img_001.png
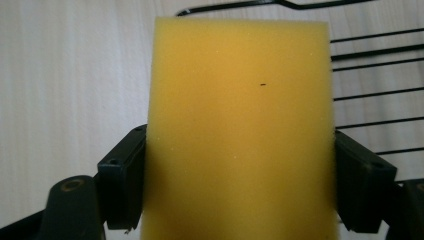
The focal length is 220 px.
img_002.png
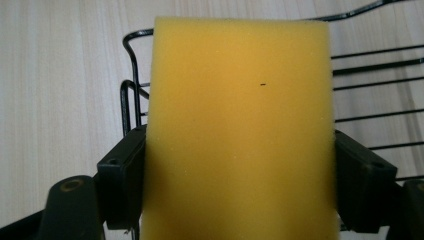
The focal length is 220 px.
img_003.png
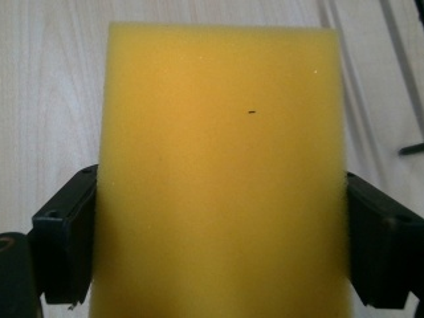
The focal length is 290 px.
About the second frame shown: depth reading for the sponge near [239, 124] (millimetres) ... 76
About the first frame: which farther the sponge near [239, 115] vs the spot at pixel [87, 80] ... spot at pixel [87, 80]
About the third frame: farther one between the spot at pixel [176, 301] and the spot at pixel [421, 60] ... spot at pixel [421, 60]
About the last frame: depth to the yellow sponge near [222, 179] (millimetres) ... 76
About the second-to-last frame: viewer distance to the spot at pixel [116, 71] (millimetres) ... 166
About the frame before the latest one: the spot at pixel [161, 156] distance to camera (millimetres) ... 76
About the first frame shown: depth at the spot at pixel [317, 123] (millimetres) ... 77
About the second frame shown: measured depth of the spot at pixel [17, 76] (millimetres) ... 170
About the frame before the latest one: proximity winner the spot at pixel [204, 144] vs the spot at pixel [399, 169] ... spot at pixel [204, 144]
